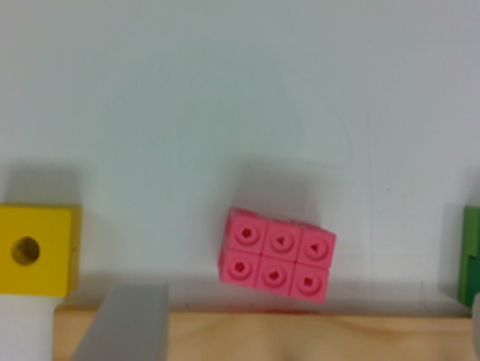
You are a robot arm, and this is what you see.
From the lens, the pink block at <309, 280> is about 32.5 cm away.
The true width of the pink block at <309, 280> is 1.9 cm.
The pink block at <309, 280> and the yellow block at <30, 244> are 16.8 cm apart.
